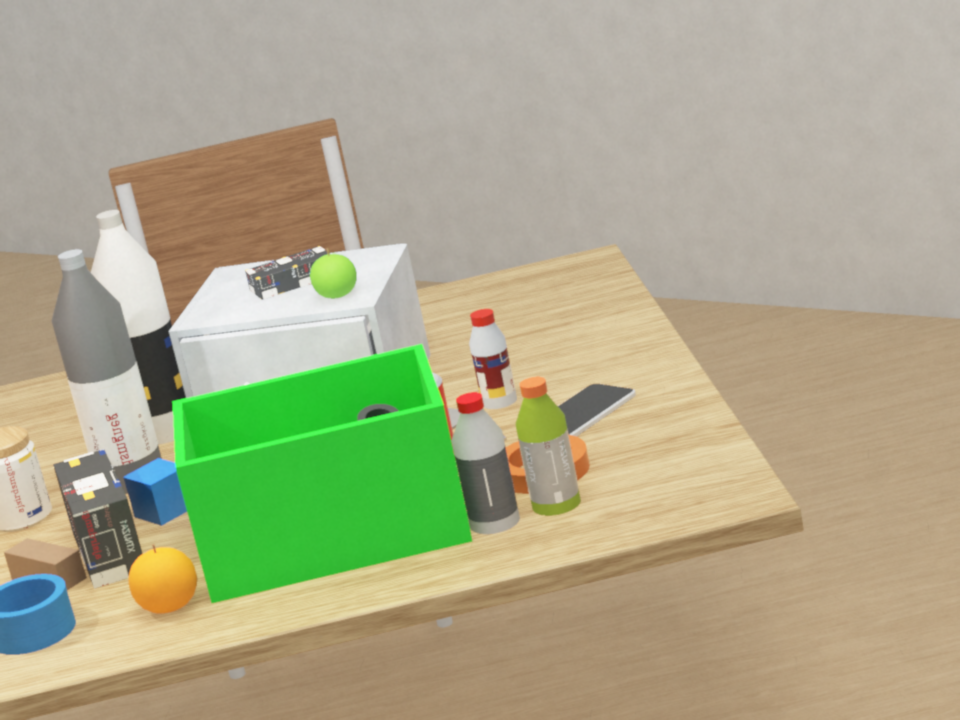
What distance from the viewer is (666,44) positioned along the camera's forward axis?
4985 millimetres

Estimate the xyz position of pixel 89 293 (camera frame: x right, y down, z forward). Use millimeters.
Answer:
(-481, -82, 2740)

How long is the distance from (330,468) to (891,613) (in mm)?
1565

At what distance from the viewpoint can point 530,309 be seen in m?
3.153

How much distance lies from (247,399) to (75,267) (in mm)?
304

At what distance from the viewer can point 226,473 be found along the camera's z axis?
2.433m

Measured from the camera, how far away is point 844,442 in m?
4.368

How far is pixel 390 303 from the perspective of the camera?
2.883m

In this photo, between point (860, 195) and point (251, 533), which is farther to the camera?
point (860, 195)

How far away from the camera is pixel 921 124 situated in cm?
469.0

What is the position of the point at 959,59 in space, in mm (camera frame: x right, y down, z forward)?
(986, -618, 4577)

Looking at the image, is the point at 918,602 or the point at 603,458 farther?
the point at 918,602

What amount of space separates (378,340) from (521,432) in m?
0.379

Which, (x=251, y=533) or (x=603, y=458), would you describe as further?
(x=603, y=458)

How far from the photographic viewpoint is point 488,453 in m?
2.477

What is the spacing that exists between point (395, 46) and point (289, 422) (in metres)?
2.951

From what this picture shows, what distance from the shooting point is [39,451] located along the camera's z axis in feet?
9.867
